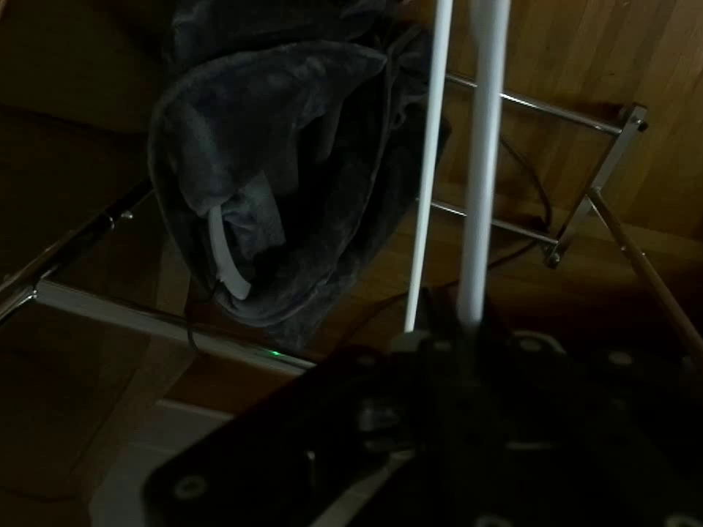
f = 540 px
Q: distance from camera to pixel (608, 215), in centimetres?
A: 98.7 centimeters.
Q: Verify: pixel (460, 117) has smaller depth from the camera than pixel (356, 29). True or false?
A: False.
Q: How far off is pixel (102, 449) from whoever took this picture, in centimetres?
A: 102.0 centimeters.
